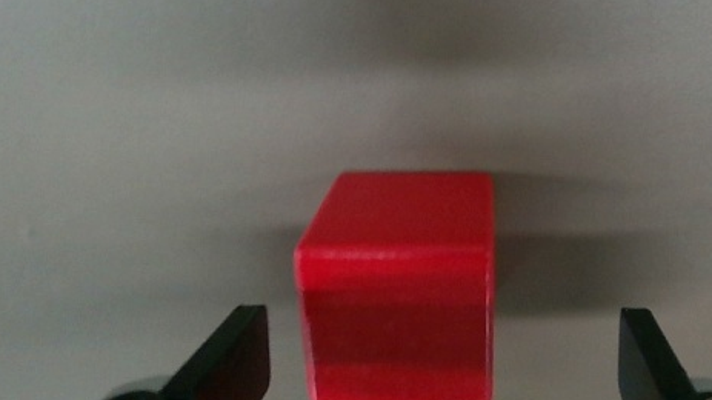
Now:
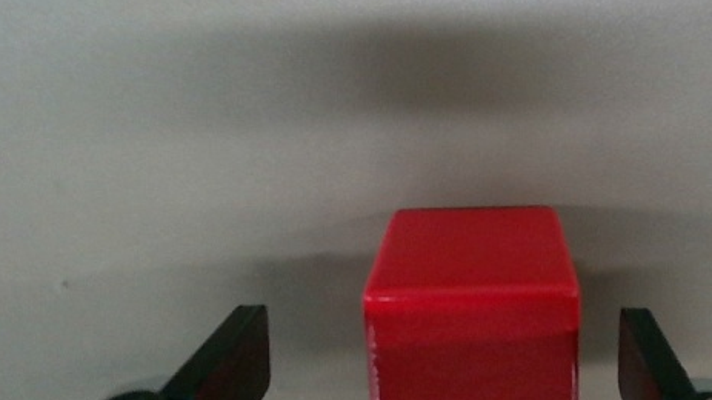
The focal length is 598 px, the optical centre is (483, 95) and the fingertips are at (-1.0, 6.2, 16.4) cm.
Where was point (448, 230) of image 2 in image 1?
[388, 190]
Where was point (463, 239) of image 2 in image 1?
[400, 199]
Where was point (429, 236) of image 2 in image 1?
[368, 197]
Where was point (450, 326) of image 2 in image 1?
[375, 280]
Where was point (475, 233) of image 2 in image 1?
[414, 193]
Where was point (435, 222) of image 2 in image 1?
[376, 184]
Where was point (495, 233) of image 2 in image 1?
[433, 194]
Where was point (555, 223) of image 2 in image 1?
[487, 189]
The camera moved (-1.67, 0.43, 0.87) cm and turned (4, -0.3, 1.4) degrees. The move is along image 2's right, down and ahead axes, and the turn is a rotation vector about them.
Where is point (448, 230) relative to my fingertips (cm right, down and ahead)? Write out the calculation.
Match in image 1: (388, 190)
Lens distortion: small
With the camera's turn undone = (388, 190) rotated by (-4, 0.3, -1.4) degrees = (393, 236)
Parallax in x = 393 - 448 = -55 px
Pixels from centre = 393 - 483 = -90 px
Depth = (focal length * move right - pixels from centre * move ahead) / parallax = (598 * (-1.67) - (-90) * 0.87) / (-55) = (-998.66 - (-78.3)) / (-55) = -920.36 / (-55) = 16.7 cm
Right of the camera = (x - centre x) * depth / focal length = (448 - 483) * 16.7 / 598 = -1.0 cm
Down from the camera = (y - centre y) * depth / focal length = (230 - 95) * 16.7 / 598 = 3.8 cm
From the fingertips = (right, down, depth) - fingertips = (-1.0, 3.8, 16.7) - (-1.0, 6.2, 16.4) = (0.0, -2.4, 0.3) cm
Between the fingers? no
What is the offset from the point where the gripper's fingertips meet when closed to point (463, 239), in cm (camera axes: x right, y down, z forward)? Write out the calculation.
Match in image 1: (400, 199)
Lens distortion: small
With the camera's turn undone = (400, 199) rotated by (-4, 0.3, -1.4) degrees = (405, 245)
Parallax in x = 405 - 463 = -58 px
Pixels from centre = 405 - 483 = -78 px
Depth = (focal length * move right - pixels from centre * move ahead) / parallax = (598 * (-1.67) - (-78) * 0.87) / (-58) = (-998.66 - (-67.86)) / (-58) = -930.8 / (-58) = 16.0 cm
Right of the camera = (x - centre x) * depth / focal length = (463 - 483) * 16.0 / 598 = -0.5 cm
Down from the camera = (y - centre y) * depth / focal length = (239 - 95) * 16.0 / 598 = 3.9 cm
From the fingertips = (right, down, depth) - fingertips = (-0.5, 3.9, 16.0) - (-1.0, 6.2, 16.4) = (0.5, -2.3, -0.4) cm
Between the fingers? no
